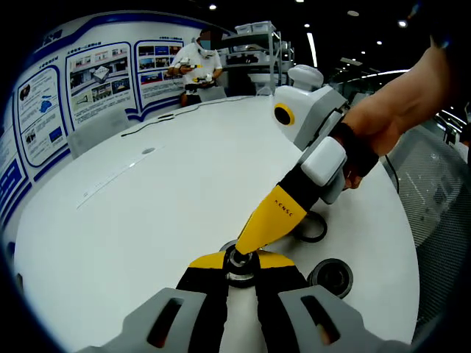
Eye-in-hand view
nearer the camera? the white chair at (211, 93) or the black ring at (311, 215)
black ring
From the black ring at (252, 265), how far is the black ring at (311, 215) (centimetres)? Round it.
11
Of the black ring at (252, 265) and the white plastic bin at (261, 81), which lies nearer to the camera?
black ring
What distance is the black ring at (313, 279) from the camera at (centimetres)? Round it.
10
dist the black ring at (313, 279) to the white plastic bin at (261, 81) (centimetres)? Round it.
268
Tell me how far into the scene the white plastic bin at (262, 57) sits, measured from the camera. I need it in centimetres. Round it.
186
